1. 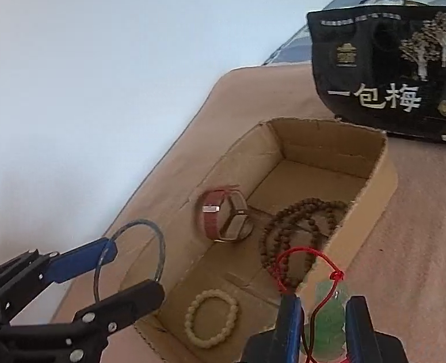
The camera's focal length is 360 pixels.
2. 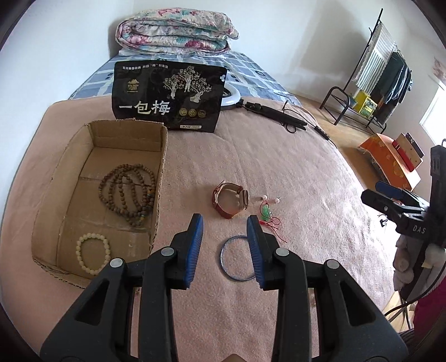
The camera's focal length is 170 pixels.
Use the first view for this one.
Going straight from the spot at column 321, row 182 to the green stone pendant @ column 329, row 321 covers 26.9 centimeters.
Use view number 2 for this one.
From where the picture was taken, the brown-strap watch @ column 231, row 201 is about 28.5 centimeters away.
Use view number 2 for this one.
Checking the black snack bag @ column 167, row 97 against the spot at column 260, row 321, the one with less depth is the spot at column 260, row 321.
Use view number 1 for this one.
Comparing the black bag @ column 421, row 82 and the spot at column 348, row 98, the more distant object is the spot at column 348, row 98.
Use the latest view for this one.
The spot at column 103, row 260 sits 16.4 centimeters from the camera.
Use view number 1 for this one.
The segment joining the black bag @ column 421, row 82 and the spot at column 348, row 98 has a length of 9.0 centimeters.
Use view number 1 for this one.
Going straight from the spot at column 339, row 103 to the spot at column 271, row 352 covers 35.5 centimeters.
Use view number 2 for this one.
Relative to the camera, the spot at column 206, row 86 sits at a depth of 31.7 centimeters.
